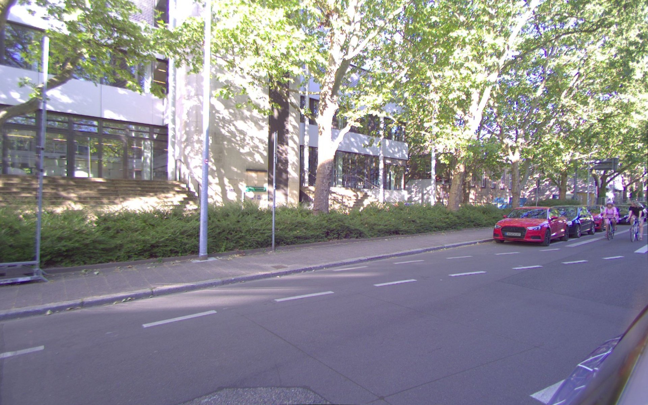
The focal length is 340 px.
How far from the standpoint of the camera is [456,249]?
1098 cm

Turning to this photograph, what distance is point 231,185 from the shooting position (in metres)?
17.2

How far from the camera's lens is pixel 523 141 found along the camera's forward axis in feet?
80.1

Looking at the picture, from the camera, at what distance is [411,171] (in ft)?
164

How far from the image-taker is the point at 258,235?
9278 mm

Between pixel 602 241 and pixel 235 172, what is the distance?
53.0 ft

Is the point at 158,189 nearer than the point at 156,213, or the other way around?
the point at 156,213

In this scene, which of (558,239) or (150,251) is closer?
(150,251)

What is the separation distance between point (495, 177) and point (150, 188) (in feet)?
151

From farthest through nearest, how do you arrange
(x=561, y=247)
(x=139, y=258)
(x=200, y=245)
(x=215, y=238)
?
1. (x=561, y=247)
2. (x=215, y=238)
3. (x=200, y=245)
4. (x=139, y=258)

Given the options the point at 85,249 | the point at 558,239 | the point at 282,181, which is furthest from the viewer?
the point at 282,181

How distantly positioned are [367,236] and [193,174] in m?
8.21

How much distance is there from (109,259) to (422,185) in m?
40.9

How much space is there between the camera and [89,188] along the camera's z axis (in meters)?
13.2

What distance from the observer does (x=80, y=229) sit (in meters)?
7.02

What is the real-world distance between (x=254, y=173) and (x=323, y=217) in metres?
8.02

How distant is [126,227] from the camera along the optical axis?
772 cm

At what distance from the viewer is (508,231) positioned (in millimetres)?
12390

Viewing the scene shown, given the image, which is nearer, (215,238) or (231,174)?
(215,238)

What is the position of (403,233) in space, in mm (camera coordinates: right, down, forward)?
(3354, 1341, 13391)

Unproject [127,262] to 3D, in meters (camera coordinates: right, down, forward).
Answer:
(-4.08, 1.30, 7.11)

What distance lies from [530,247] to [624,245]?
11.9ft

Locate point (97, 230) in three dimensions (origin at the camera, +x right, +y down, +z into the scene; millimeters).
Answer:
(-5020, 696, 7555)
